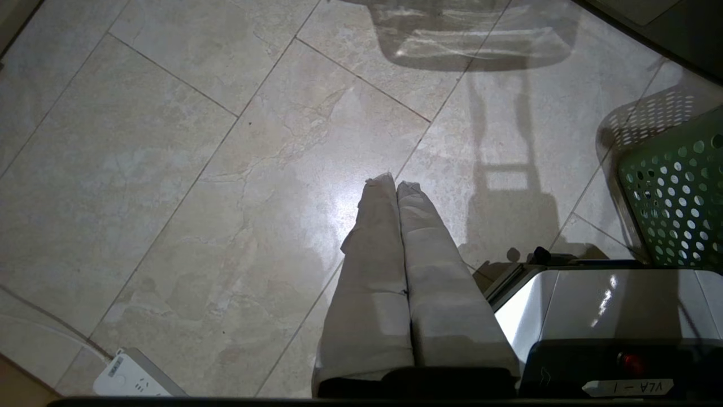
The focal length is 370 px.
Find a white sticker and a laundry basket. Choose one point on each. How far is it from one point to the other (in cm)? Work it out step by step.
White sticker: pixel (646, 386), depth ~ 48.1 cm
Laundry basket: pixel (669, 167), depth ~ 61.1 cm
Gap across the image ~ 33.7 cm
Depth gap = 61.1 - 48.1 = 13.0 cm
Total distance = sqrt(gap across the image**2 + depth gap**2) = sqrt(33.7**2 + 13.0**2) = 36.1 cm
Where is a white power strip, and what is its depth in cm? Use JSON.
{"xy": [131, 377], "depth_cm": 71.2}
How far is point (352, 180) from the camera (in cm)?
75.0
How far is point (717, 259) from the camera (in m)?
0.572
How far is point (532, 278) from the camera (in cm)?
48.2
